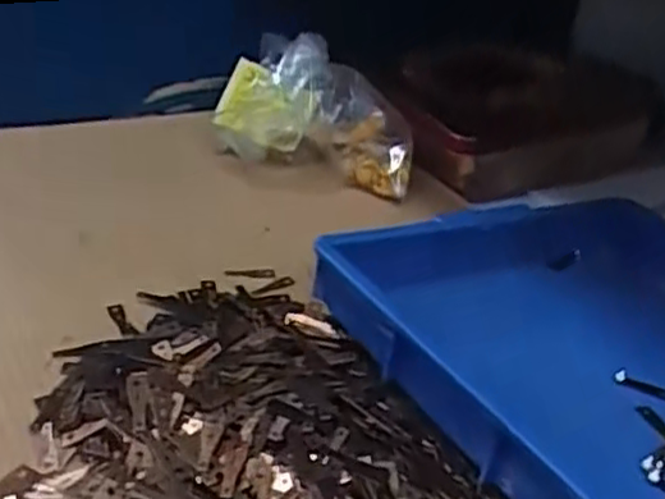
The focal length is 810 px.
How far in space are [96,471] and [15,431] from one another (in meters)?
0.064

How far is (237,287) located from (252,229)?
0.168m

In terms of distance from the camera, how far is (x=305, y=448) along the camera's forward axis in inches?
14.89

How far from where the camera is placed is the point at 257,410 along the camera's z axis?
1.287 ft

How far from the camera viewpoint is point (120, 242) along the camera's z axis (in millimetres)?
610

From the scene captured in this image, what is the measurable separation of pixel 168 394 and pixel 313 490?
89 mm

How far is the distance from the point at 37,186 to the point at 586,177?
1.654ft

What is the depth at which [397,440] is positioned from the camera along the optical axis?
0.398 meters

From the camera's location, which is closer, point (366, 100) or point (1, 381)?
point (1, 381)

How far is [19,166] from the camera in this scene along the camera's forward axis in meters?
0.608

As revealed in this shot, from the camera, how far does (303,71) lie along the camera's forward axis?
2.100ft

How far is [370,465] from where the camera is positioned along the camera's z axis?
0.369 metres

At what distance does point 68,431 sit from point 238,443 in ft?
0.320

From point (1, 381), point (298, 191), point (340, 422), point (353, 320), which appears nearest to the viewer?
point (340, 422)

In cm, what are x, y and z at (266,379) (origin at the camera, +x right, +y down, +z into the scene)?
(-3.5, 6.8, 42.2)

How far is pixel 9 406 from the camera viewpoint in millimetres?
426

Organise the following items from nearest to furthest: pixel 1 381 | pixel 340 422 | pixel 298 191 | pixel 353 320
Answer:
pixel 340 422, pixel 1 381, pixel 353 320, pixel 298 191

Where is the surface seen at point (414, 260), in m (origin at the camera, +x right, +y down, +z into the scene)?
(0.053, 0.007, 0.523)

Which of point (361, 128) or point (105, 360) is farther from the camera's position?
point (361, 128)

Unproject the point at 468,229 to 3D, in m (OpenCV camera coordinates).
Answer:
(0.092, -0.013, 0.545)

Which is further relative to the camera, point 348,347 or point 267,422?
point 348,347

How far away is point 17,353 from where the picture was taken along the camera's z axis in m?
0.469

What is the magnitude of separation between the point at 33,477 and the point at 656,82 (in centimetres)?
64.3
